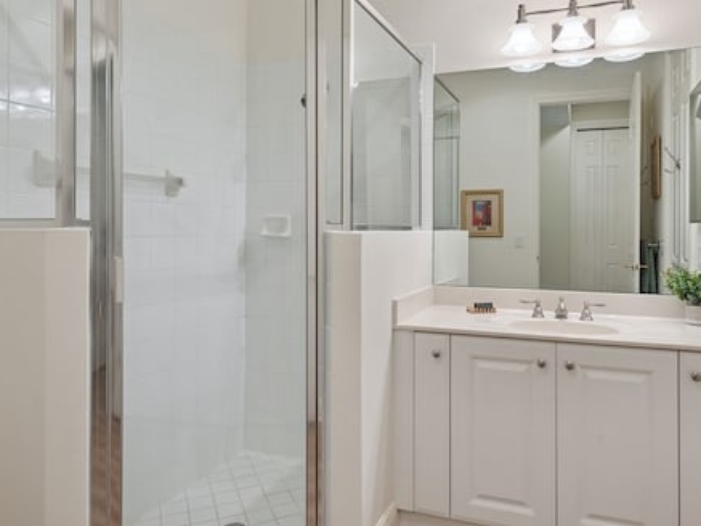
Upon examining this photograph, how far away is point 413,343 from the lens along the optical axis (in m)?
2.09

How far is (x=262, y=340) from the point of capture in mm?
2049

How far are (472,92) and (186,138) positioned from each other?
1338 mm

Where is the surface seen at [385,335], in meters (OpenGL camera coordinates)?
(0.14, -0.27, -2.03)

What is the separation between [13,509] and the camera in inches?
60.3

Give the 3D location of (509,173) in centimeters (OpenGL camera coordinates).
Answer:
(75, 42, -247)

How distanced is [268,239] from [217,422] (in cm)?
74

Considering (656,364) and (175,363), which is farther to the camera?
(175,363)

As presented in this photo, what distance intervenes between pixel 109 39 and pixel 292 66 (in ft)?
1.90

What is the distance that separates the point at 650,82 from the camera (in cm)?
218

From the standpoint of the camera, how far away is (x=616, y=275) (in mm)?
2278

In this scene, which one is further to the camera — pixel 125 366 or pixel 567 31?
pixel 567 31

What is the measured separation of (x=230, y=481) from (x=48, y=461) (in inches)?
27.6

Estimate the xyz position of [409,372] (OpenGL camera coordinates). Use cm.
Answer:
(23, -42, -209)

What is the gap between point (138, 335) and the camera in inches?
71.1

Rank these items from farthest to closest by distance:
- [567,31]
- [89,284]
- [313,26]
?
1. [567,31]
2. [313,26]
3. [89,284]

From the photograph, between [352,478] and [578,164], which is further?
[578,164]

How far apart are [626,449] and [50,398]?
174 centimetres

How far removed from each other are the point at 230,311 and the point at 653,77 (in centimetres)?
202

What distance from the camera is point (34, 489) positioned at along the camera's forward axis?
4.91 ft

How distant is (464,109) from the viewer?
8.30ft

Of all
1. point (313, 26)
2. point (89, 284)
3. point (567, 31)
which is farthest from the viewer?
point (567, 31)

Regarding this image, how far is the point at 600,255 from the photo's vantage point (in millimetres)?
2302
